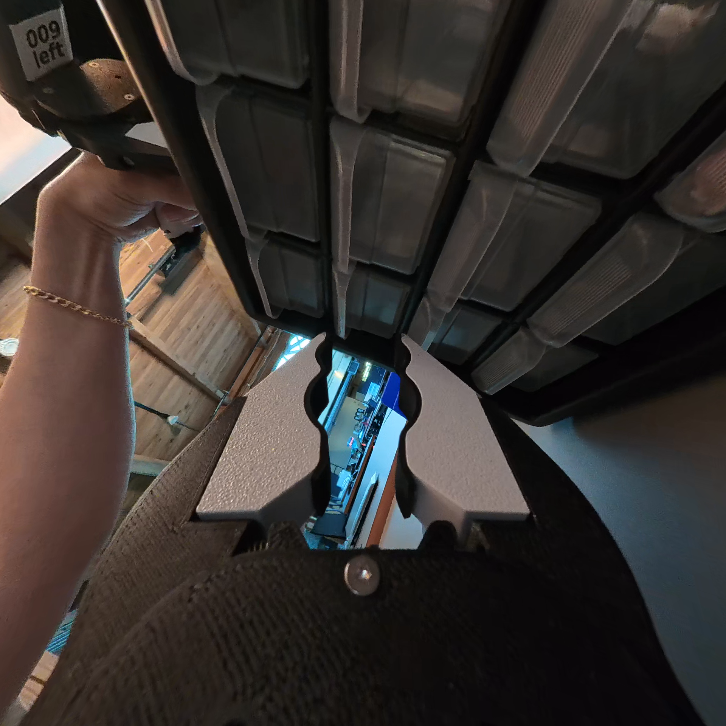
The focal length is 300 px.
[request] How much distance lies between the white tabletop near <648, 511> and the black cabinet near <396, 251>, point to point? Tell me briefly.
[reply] Close to 14 cm.
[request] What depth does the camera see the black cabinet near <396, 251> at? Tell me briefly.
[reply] 12 cm, roughly.
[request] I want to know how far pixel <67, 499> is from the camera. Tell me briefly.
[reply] Somewhere near 22 cm.
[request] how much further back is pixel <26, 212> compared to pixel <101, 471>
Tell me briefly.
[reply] 165 cm more distance.
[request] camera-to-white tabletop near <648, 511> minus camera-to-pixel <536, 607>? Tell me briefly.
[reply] The white tabletop near <648, 511> is farther by 7 cm.
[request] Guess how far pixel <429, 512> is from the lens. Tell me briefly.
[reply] Close to 7 cm.
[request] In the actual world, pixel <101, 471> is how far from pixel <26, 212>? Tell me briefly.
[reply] approx 269 cm
